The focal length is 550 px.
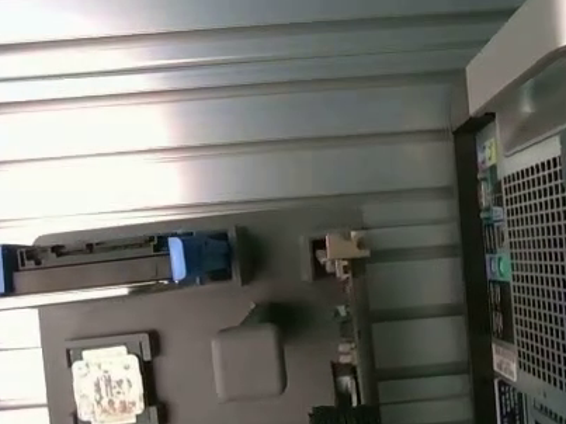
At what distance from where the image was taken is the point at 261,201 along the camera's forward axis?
0.376m

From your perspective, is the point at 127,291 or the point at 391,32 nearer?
the point at 127,291

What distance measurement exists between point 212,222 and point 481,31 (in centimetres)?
22.5

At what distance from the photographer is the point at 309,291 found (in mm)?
363

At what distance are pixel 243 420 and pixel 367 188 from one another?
175mm

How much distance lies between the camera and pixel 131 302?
0.366m

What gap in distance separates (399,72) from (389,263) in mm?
131

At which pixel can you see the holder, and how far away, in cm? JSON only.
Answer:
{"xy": [250, 362], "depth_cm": 22.6}

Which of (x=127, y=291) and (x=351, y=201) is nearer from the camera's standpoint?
(x=127, y=291)

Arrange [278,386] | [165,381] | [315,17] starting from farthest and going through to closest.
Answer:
[315,17]
[165,381]
[278,386]

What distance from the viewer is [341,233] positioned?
249 millimetres

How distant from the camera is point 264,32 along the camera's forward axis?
0.386 meters

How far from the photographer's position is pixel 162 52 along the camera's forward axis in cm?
38.8

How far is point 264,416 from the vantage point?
0.357 m

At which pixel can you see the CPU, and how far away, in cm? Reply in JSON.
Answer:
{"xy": [110, 386], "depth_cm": 34.9}

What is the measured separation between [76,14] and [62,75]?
4.3 centimetres

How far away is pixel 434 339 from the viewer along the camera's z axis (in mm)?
366

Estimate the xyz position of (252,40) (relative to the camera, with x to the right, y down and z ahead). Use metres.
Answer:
(-0.021, -0.117, 0.386)

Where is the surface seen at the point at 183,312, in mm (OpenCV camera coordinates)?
(-65, 66, 364)
